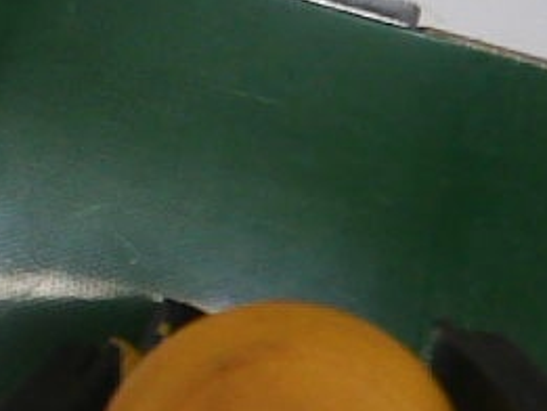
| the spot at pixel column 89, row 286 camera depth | 17.1 centimeters |
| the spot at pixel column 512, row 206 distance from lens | 18.5 centimeters |
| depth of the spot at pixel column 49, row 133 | 17.3 centimeters |
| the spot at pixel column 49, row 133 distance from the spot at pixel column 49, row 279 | 2.5 centimeters |
